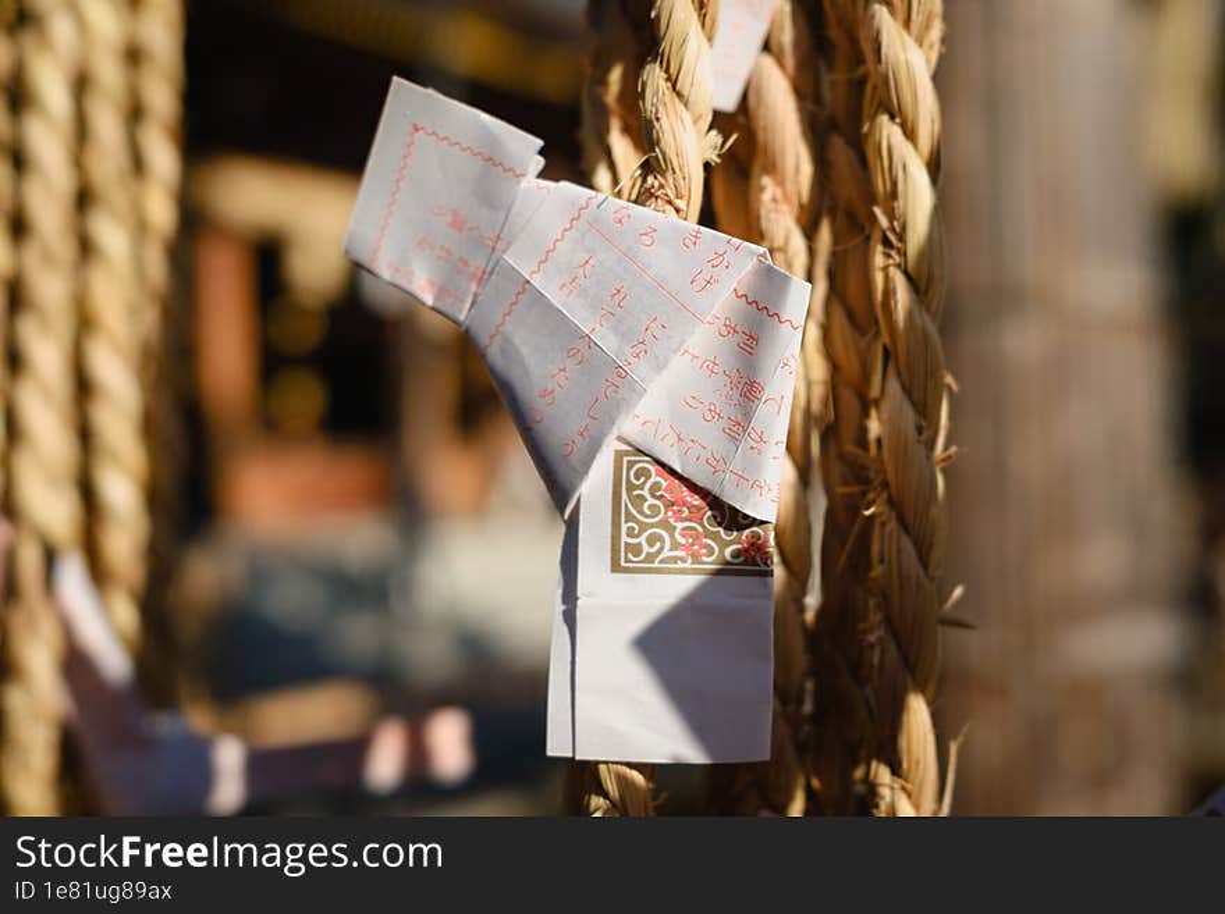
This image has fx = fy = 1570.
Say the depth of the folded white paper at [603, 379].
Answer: ~198 millimeters
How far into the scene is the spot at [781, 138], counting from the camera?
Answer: ~212 millimeters
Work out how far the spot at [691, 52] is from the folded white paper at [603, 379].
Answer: ~42 millimeters
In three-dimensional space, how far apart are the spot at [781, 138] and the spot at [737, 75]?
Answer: ~11 millimeters
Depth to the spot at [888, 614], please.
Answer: ~207 millimeters
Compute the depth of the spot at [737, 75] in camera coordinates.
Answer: ~213 millimeters
